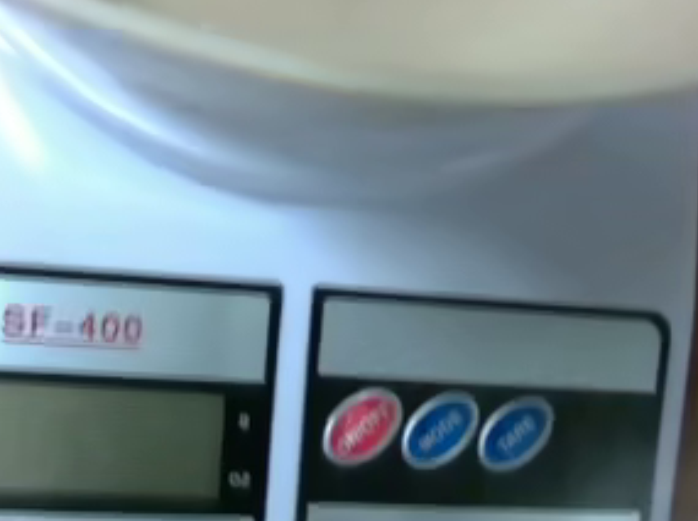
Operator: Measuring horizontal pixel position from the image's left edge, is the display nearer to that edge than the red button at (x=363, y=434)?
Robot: yes
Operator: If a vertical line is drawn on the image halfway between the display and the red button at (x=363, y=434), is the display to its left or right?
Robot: left
